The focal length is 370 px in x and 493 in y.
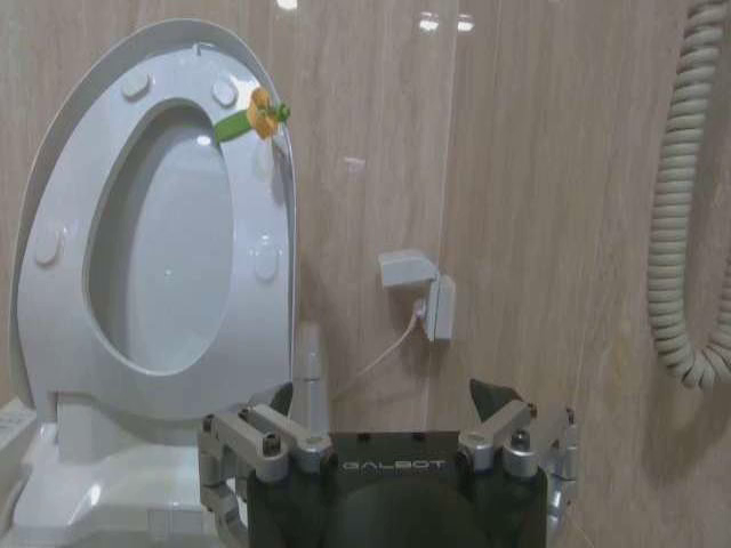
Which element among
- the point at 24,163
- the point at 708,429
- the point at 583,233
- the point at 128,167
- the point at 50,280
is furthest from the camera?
the point at 24,163

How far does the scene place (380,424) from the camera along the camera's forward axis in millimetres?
1032

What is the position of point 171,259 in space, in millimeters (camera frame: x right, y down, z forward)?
(-320, -25, 586)

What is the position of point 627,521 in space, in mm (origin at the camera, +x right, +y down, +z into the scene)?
(211, 148, 298)

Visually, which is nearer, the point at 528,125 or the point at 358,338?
the point at 528,125

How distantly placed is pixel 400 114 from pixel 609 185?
2.178ft

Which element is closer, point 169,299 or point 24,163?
point 169,299

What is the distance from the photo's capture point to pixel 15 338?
511 mm

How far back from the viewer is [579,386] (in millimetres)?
366

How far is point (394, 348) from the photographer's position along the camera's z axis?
1002 millimetres

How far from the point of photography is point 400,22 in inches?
35.30

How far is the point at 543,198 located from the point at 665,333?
260 mm

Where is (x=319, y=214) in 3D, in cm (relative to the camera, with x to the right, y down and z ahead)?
(-13.6, -13.2, 97.0)

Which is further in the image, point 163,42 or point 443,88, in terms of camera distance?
point 443,88

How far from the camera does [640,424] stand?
0.291 m

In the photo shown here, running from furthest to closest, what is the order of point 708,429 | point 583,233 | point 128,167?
point 128,167 → point 583,233 → point 708,429

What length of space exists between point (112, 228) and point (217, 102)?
22.5 centimetres

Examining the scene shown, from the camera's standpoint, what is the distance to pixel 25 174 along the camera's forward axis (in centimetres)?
81.6

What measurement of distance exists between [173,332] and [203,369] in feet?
0.323

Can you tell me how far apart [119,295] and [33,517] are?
0.832 feet

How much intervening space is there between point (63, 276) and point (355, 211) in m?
0.624

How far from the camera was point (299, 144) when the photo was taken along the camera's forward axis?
93.6cm

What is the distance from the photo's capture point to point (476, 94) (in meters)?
0.731
